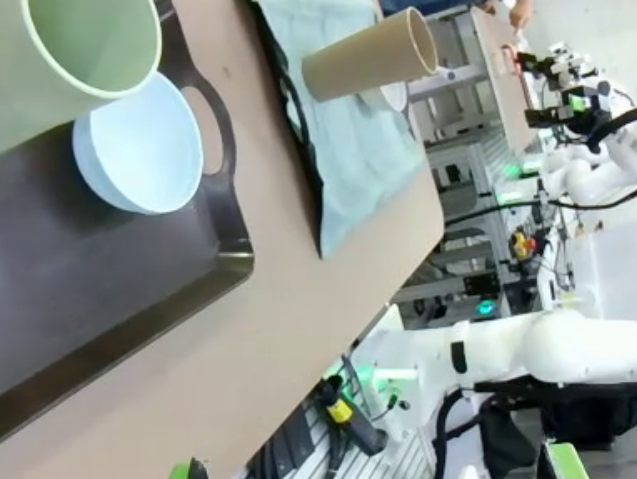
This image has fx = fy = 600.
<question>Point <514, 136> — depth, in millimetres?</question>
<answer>It's about 2325mm away.</answer>
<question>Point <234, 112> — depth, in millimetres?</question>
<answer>It's about 627mm away.</answer>
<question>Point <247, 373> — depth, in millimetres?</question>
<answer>It's about 568mm away.</answer>
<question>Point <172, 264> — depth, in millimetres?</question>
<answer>It's about 502mm away.</answer>
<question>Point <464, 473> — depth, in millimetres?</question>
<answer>It's about 1259mm away.</answer>
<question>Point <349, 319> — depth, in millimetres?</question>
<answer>It's about 764mm away.</answer>
